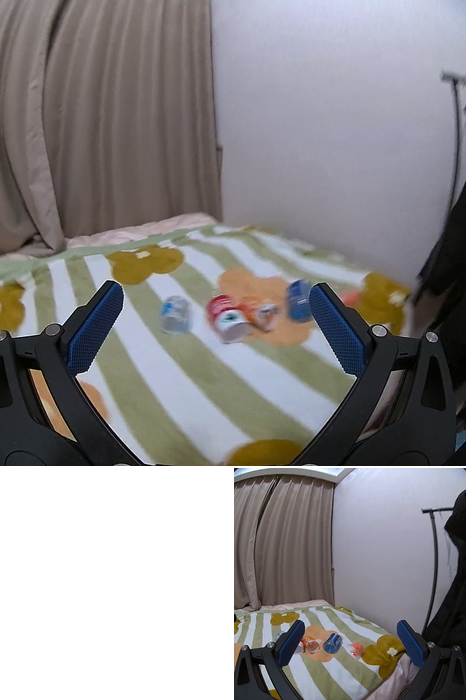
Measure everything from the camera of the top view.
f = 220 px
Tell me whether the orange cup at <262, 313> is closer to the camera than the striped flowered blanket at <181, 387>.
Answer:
Nope.
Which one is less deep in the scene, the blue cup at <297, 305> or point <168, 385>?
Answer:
Point <168, 385>.
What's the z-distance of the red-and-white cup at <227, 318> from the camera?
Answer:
~0.385 meters.
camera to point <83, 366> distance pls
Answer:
~0.059 meters.
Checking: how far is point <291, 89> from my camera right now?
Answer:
~0.743 meters.
